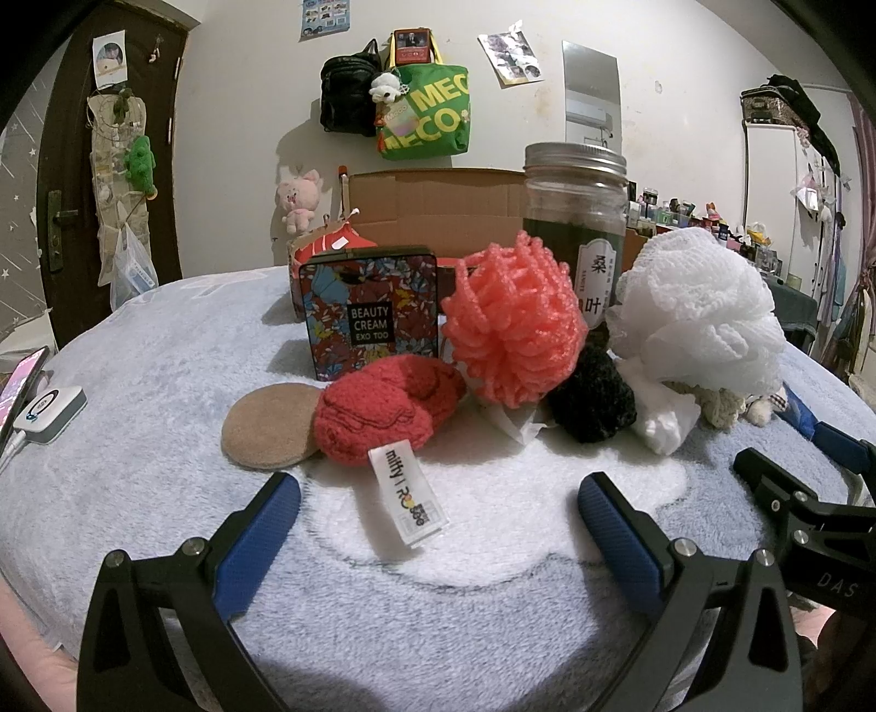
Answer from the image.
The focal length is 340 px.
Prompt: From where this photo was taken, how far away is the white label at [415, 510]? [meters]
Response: approx. 0.084 m

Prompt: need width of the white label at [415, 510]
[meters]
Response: approx. 0.013 m

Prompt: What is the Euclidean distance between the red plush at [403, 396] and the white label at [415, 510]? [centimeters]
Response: approx. 4.1 cm

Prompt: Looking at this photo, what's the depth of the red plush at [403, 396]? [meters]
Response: approx. 0.112 m

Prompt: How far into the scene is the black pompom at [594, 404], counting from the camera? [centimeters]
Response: approx. 11.8 cm

